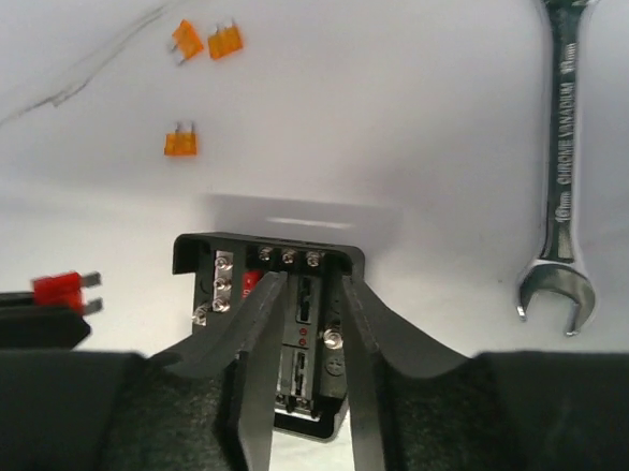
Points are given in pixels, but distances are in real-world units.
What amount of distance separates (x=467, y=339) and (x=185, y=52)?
211mm

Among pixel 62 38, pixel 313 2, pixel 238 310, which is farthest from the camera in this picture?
pixel 62 38

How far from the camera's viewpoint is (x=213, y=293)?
8.35 inches

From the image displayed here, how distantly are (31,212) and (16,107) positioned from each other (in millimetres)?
69

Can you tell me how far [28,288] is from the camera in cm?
27.9

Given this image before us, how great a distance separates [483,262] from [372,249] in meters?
0.05

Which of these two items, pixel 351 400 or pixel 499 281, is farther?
pixel 499 281

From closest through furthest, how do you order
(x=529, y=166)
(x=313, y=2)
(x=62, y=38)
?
(x=529, y=166) < (x=313, y=2) < (x=62, y=38)

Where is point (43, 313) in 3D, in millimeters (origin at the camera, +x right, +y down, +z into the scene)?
(-78, 22, 121)

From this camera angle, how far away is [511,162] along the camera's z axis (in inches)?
7.37

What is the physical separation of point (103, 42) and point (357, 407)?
257 mm

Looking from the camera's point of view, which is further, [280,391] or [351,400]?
[280,391]

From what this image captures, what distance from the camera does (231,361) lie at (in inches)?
2.86

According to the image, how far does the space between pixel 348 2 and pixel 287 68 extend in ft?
0.14

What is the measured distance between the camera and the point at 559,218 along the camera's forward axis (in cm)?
18.0

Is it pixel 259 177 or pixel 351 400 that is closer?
pixel 351 400

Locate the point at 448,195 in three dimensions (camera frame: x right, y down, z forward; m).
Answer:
(0.063, -0.019, 0.196)

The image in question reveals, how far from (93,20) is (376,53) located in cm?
17.4

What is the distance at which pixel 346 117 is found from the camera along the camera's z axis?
20.9cm

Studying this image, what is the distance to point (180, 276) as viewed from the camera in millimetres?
242

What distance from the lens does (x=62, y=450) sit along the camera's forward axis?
30mm

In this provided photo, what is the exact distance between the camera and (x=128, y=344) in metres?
0.26

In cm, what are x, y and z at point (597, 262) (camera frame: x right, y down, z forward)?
(12.2, 1.2, 17.9)
